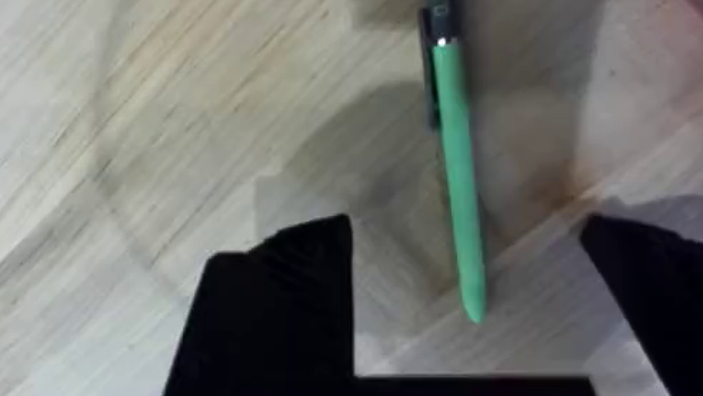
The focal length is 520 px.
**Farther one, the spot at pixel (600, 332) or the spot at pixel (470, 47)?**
The spot at pixel (600, 332).

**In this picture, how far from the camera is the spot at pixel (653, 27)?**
18.3 cm.

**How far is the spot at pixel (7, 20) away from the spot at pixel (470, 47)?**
17.8 cm.

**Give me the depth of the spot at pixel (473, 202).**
19.9 cm.

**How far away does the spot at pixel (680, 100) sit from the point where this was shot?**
19.0 cm.

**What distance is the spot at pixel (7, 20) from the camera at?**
20.1 cm.

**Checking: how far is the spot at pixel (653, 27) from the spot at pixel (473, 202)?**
8.7 cm.

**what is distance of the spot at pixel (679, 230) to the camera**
20.5 cm.

